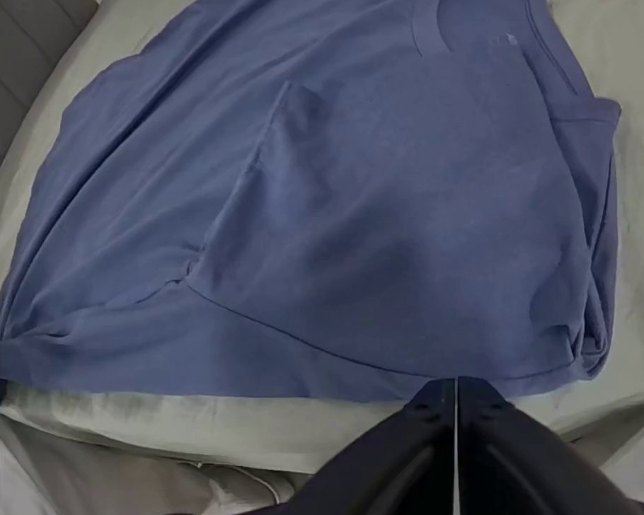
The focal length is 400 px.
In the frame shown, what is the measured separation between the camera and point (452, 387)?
10.0 cm

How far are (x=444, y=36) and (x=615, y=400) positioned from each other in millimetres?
252

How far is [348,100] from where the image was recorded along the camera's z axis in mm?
260

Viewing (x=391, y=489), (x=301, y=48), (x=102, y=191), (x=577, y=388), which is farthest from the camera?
(x=102, y=191)

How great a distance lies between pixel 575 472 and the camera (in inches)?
2.23

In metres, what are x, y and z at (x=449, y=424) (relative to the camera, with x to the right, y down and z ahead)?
(0.026, 0.039, 0.084)

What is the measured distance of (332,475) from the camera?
7.2 cm

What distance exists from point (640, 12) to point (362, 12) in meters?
0.22

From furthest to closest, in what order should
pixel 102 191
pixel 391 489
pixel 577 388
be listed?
pixel 102 191
pixel 577 388
pixel 391 489

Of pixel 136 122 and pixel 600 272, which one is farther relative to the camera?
pixel 136 122

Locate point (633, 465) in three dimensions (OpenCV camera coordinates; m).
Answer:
(0.122, 0.095, 0.120)

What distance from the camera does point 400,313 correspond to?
191mm

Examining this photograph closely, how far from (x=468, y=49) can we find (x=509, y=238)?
14.3cm

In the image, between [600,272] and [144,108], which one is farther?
[144,108]

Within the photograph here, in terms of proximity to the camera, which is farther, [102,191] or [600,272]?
[102,191]

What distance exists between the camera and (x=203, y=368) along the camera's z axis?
0.24 meters

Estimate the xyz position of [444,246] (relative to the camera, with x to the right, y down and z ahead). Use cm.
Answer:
(5.8, -0.5, 18.7)

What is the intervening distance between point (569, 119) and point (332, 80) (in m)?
0.17

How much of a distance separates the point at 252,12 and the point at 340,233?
31.2 centimetres

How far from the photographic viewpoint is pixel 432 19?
257 mm

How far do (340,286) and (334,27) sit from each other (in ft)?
0.76

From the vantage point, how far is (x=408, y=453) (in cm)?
7.6

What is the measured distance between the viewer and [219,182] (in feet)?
0.95
